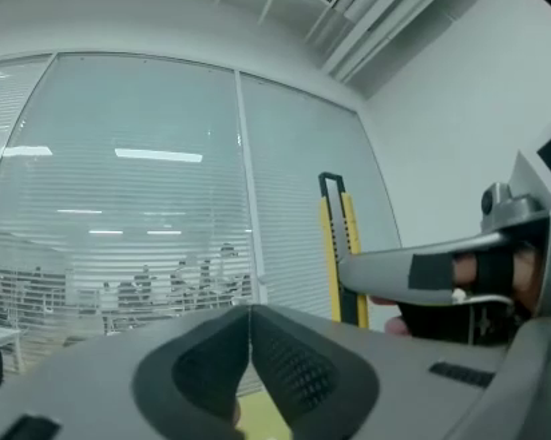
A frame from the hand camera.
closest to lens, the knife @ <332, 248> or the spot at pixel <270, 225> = knife @ <332, 248>
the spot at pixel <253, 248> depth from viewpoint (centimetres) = 78.2
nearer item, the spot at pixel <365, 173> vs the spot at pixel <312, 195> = spot at pixel <312, 195>
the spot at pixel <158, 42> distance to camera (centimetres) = 87.8
